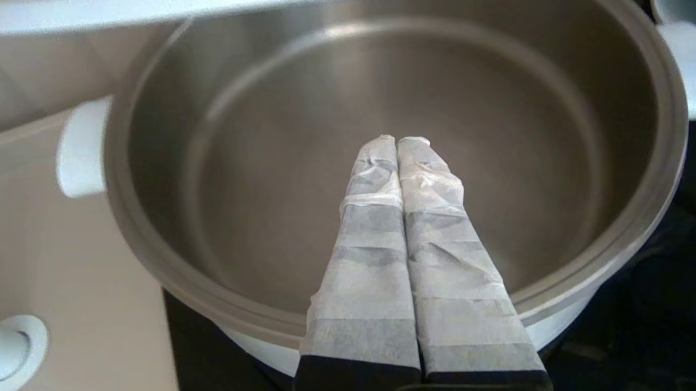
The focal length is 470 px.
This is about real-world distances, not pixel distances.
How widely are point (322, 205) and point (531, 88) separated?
180 millimetres

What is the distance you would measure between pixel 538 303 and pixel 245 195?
24.0cm

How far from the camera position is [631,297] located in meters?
0.31

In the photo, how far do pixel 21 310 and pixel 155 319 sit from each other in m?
0.10

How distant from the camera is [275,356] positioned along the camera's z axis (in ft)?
0.78

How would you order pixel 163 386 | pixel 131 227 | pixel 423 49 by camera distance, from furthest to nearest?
pixel 423 49, pixel 163 386, pixel 131 227

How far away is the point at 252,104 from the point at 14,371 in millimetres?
253

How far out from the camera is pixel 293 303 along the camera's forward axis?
0.31m

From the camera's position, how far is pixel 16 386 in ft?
1.04

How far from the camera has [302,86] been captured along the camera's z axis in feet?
1.37

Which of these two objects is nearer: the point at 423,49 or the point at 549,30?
the point at 549,30

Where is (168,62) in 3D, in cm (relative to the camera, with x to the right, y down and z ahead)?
(-12.1, -9.1, 32.2)

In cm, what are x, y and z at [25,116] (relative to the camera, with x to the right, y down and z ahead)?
(-30.0, -7.4, 44.4)

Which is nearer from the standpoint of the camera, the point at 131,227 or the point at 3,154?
the point at 131,227

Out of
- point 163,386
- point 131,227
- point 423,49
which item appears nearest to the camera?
point 131,227

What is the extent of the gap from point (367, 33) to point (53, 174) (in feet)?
0.99

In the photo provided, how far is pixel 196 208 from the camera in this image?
1.120 ft

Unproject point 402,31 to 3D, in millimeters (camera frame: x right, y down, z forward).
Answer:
(48, -143, 408)

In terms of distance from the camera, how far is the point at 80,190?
0.973 ft

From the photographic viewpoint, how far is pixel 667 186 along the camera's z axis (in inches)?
8.23

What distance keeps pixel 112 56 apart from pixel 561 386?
44.4cm

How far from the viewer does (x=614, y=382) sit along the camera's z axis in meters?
0.29

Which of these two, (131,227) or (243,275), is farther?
(243,275)
